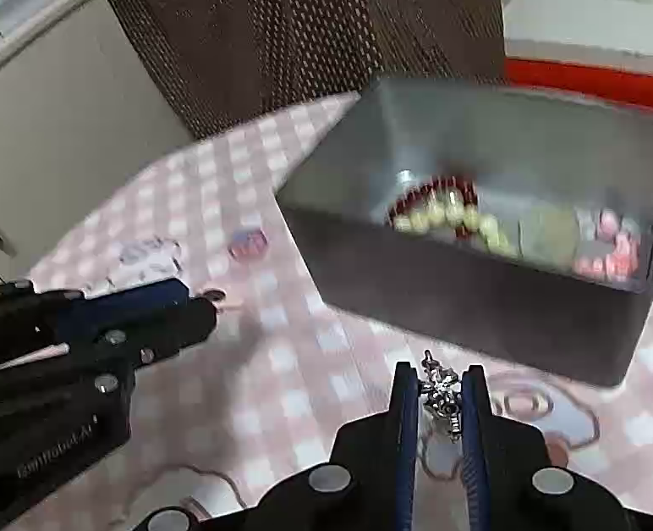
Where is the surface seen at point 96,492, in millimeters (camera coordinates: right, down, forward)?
(-115, 106, 216)

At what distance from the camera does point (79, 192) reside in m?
0.838

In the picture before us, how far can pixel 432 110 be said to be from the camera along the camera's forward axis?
24.3 cm

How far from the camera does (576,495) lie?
6.6 centimetres

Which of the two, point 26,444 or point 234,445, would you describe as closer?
point 26,444

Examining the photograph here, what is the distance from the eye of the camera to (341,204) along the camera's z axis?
243mm

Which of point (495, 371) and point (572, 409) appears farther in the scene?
point (495, 371)

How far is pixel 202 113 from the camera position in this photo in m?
0.949

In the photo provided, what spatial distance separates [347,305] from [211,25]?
0.677 m

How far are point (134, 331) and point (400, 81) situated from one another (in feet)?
0.538

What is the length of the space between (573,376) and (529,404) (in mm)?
21

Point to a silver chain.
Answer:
(441,395)

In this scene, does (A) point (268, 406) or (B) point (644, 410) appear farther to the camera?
(A) point (268, 406)

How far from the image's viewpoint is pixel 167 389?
0.795 feet

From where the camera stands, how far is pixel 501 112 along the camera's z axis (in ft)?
0.723

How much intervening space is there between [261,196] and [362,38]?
390 mm

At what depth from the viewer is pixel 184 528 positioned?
68 mm

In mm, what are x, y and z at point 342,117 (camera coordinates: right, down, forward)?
(6, -66, 227)
